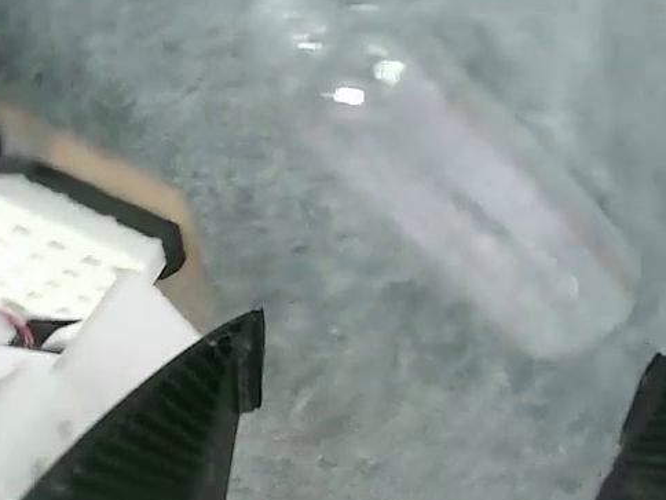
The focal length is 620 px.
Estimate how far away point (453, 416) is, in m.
0.22
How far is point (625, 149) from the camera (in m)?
0.17
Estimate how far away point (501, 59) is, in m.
0.16
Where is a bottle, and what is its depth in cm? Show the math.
Position in the image: (439, 159)
Edge pixels: (385, 219), (495, 100)
Span in the image = √((495 − 385)² + (219 − 100)²) = 162 px
Real span ≈ 4.6 cm
Depth = focal length × real span ÷ span in the image = 620 × 4.6 ÷ 162 = 17.6 cm
